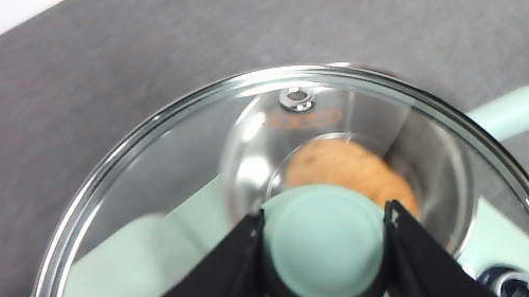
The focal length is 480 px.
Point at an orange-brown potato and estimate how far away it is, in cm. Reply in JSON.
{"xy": [336, 162], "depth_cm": 17.8}
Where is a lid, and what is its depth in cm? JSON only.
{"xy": [259, 135], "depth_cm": 17.8}
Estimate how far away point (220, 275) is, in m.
0.087
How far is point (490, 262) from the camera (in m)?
0.345
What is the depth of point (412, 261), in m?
0.092
